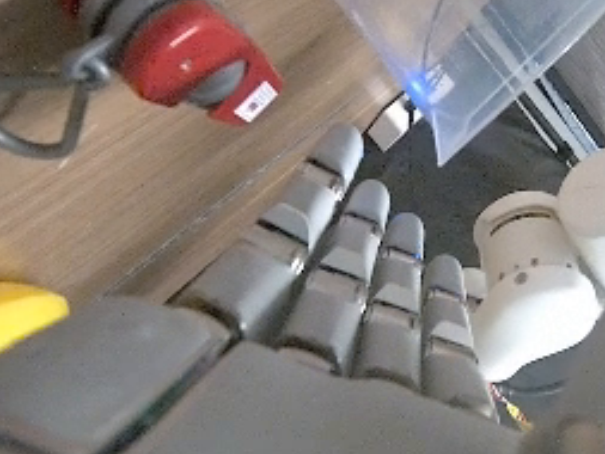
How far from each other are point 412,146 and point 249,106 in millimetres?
731

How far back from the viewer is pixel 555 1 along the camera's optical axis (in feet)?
0.447

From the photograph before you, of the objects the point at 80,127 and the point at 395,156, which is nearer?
the point at 80,127

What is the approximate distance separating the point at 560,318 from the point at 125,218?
10.18 inches

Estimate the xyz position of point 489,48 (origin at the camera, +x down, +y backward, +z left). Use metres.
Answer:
(-0.048, -0.150, -0.055)

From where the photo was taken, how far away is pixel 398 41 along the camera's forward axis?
0.162 m

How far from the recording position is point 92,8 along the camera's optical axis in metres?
0.147

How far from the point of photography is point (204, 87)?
185mm

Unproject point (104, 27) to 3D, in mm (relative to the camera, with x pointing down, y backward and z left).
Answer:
(-45, -151, 46)

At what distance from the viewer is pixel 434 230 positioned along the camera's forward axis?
0.875 meters

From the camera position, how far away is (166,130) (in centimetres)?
28.0

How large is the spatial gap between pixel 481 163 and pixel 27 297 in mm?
830

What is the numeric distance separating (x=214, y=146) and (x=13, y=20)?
0.672 feet

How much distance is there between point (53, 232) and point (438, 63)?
7.91 inches

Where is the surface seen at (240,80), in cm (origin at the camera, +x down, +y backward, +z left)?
(-4.7, -19.9, 1.9)

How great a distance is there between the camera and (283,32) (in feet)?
0.926

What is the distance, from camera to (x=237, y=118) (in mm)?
231

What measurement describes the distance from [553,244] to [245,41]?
206 mm

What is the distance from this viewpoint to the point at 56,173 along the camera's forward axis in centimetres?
23.5
